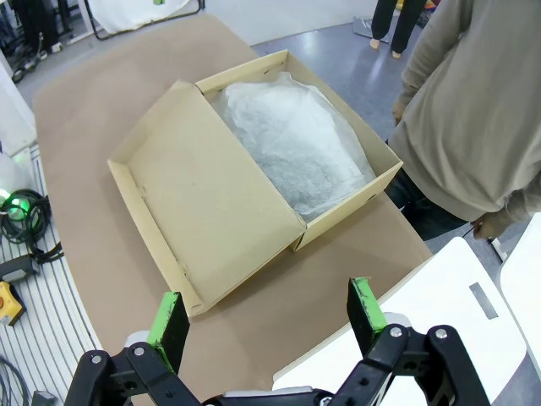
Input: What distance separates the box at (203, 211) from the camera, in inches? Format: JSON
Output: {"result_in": 18.7}
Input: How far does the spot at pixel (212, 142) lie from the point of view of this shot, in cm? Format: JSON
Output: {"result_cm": 47.6}
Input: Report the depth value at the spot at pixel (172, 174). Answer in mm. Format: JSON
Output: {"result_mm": 506}
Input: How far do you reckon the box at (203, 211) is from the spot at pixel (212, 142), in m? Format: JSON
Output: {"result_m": 0.111}
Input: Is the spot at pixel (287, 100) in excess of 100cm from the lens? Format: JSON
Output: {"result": false}
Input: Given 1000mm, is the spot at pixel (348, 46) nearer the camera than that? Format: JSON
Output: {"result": false}
